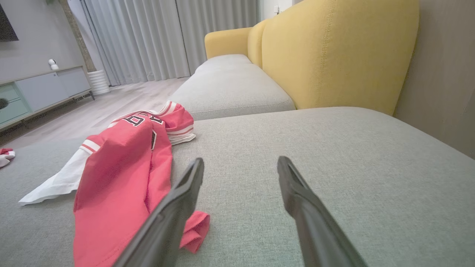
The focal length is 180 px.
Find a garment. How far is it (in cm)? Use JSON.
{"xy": [122, 163], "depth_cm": 24.7}
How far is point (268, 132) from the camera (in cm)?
36.4
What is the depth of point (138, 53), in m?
3.45
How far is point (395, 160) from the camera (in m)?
0.26
